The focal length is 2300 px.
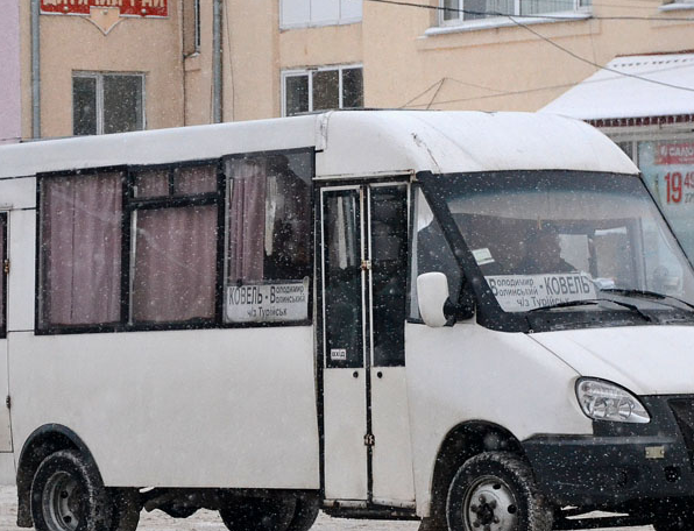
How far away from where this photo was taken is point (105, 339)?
581 inches

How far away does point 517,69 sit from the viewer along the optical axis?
33.4 metres

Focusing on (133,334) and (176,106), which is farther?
(176,106)

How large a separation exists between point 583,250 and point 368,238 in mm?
1244

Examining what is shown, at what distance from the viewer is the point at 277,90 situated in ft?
126

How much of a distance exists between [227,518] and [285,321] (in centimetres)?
245

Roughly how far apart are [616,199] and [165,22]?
27454 mm

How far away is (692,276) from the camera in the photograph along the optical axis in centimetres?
1346

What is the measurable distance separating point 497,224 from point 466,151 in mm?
481

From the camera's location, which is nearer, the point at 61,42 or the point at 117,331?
the point at 117,331

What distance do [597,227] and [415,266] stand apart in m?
1.11

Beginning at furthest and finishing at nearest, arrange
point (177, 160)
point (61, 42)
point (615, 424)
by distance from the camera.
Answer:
point (61, 42) → point (177, 160) → point (615, 424)

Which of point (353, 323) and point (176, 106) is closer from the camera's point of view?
point (353, 323)

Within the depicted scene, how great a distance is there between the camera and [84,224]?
15047 mm

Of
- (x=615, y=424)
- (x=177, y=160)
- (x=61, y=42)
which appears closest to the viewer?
(x=615, y=424)

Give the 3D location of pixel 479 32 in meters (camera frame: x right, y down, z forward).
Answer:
(1.96, -3.46, 34.02)

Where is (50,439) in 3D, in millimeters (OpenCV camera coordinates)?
(-1950, 1145, 15175)

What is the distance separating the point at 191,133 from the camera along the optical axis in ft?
47.2

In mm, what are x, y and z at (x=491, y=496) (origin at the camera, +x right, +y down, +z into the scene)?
(785, 1251, 12493)

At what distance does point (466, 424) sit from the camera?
1266 centimetres

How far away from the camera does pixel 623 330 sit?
1260 cm

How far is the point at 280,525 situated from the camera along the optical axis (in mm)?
15468

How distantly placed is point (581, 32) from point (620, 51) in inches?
34.3
